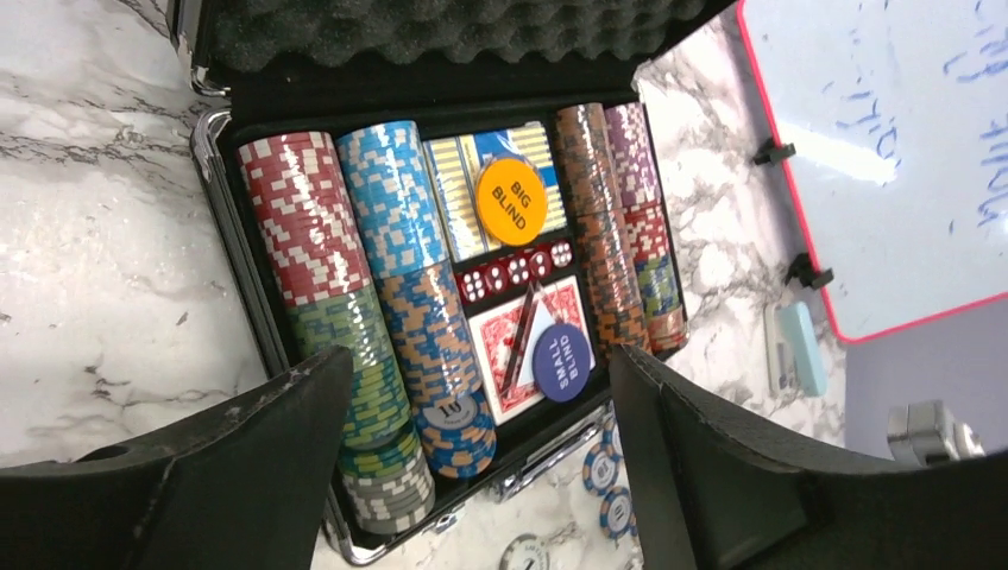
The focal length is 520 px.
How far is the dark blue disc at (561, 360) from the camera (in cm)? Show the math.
True size ≈ 4.7 cm
Opposite edges: (561, 323), (561, 401)
Apparent size = 401 - 323 = 78 px
Depth = focal length × true size / apparent size = 520 × 4.7 / 78 = 31.3 cm
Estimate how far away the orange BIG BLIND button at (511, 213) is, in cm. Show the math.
True size ≈ 4.9 cm
Opposite edges: (511, 158), (511, 245)
Apparent size = 245 - 158 = 87 px
Depth = focal length × true size / apparent size = 520 × 4.9 / 87 = 29.3 cm
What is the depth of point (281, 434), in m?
0.098
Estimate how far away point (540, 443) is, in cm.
29.9
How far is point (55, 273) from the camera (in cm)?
19.2
